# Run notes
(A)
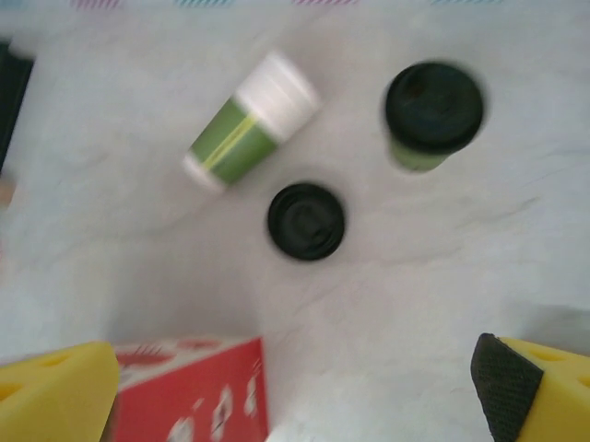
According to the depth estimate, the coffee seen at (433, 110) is 306 mm from the camera.
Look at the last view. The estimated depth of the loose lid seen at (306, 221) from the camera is 414 mm.
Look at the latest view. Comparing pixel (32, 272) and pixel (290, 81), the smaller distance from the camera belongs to pixel (290, 81).
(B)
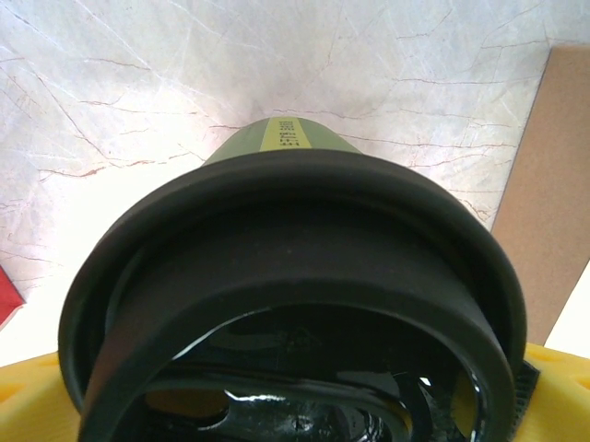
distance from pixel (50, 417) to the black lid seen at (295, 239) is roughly 60 mm
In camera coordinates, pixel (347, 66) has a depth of 146 mm.
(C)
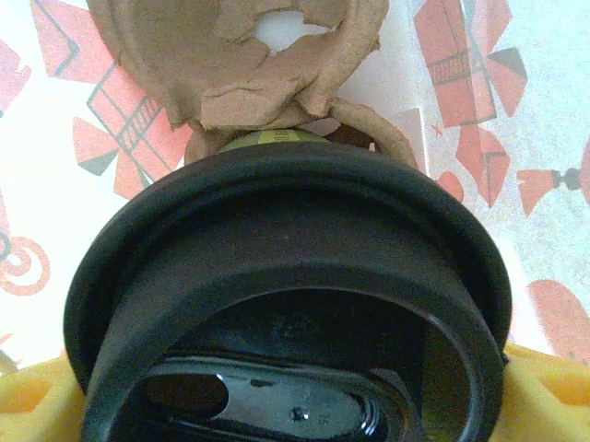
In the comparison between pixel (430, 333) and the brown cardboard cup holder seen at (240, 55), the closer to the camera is pixel (430, 333).
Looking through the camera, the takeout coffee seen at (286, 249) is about 57 mm away.
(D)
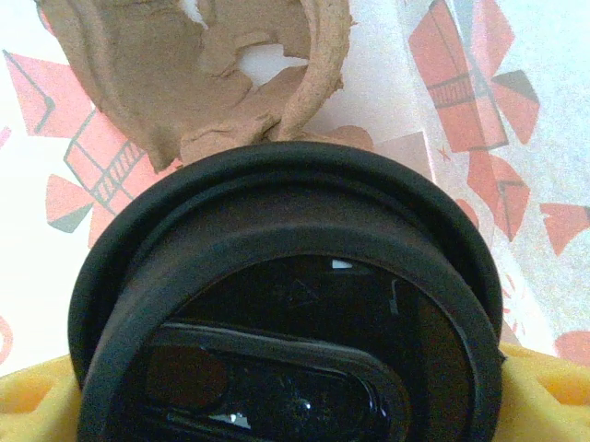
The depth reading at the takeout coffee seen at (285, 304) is 66 mm.
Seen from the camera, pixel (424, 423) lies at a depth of 73 mm.
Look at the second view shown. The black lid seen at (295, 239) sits 54 mm from the camera.
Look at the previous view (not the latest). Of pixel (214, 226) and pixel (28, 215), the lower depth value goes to pixel (214, 226).
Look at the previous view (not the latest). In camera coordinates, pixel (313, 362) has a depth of 73 mm.
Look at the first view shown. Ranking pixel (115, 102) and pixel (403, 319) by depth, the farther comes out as pixel (115, 102).
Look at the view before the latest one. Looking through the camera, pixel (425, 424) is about 82 mm away.
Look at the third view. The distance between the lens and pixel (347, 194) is 69 mm.
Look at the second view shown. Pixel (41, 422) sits 67 mm from the camera.
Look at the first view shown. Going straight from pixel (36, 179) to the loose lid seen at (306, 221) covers 404 mm.
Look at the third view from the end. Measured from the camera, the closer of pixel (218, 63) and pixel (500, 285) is pixel (500, 285).
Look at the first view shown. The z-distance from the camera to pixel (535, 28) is 422 mm.
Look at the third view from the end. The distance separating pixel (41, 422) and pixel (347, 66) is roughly 145 mm.
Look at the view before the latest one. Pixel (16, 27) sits 164 mm from the camera.
